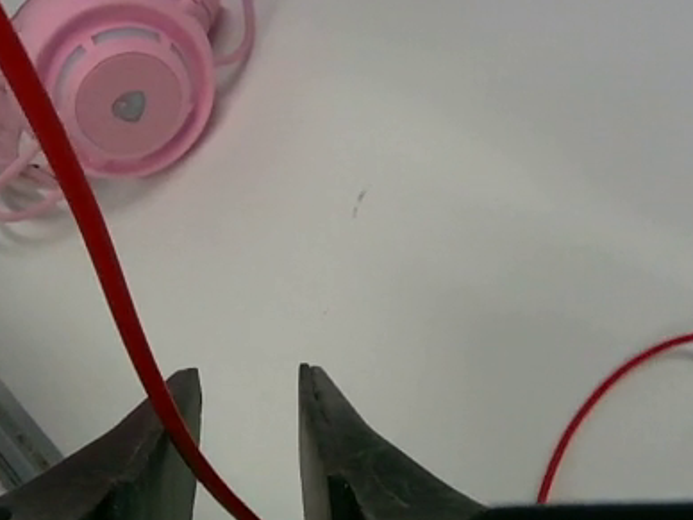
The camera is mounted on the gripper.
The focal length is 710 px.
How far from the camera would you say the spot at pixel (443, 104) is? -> That's 32.7 centimetres.
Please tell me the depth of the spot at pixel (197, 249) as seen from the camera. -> Its depth is about 35.7 centimetres.
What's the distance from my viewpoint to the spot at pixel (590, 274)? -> Looks like 26.8 centimetres.
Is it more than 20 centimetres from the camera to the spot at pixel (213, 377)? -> yes
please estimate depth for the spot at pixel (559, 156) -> About 29.3 centimetres from the camera.
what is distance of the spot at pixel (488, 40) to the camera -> Around 33.1 centimetres.
